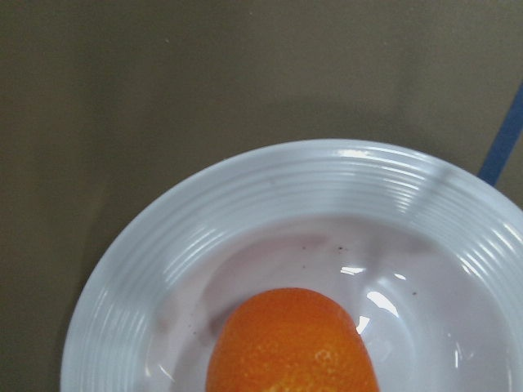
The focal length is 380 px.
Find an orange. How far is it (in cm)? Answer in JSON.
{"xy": [290, 344], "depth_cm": 13.5}
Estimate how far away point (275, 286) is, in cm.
17.2
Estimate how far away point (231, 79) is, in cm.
17.7
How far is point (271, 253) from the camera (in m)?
0.166
